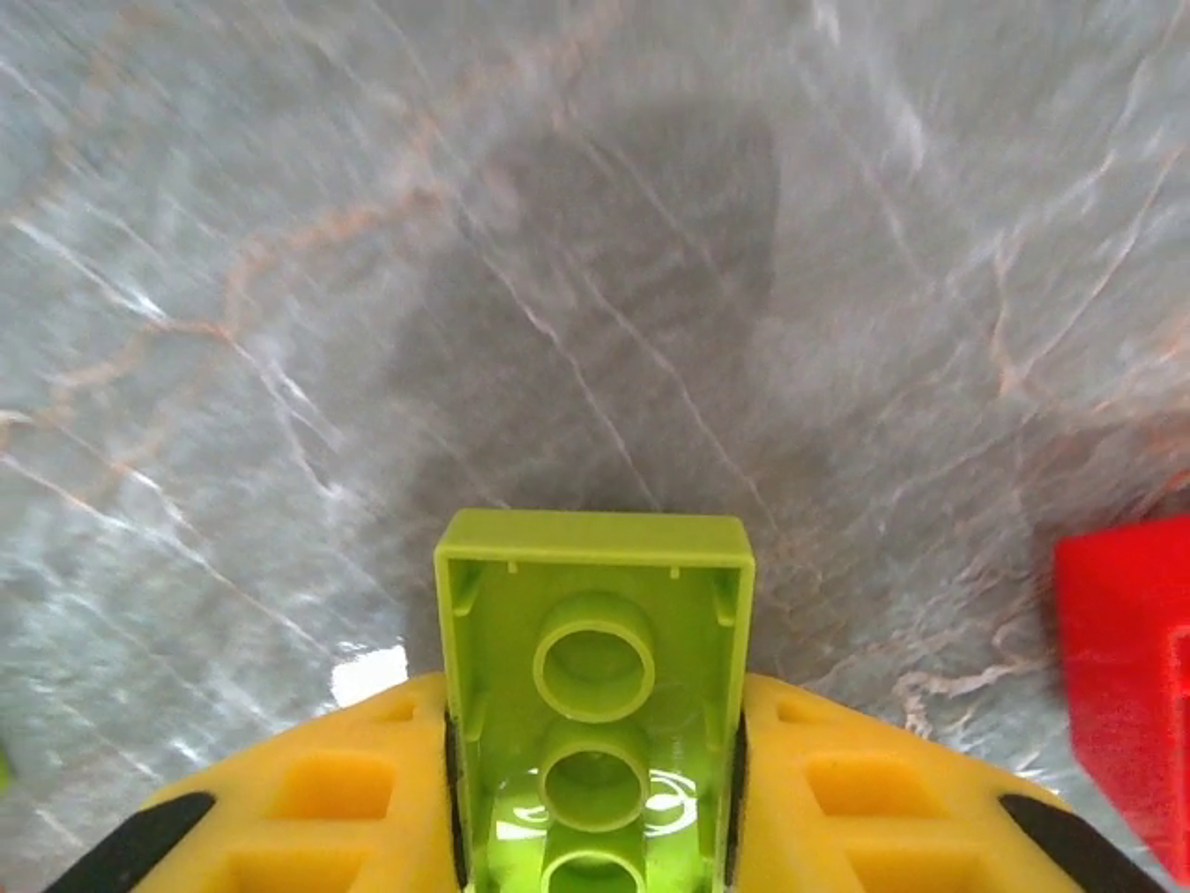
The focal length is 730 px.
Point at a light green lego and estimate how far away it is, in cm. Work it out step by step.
Position in the image: (597, 624)
Endpoints: (449, 701), (740, 701)
Span in pixels = 740 - 449 = 291 px
True span ≈ 3.2 cm
Depth = focal length * true span / span in pixels = 730 * 3.2 / 291 = 8.0 cm
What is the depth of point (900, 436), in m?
0.086
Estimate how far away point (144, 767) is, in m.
0.106
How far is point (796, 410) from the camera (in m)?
0.086
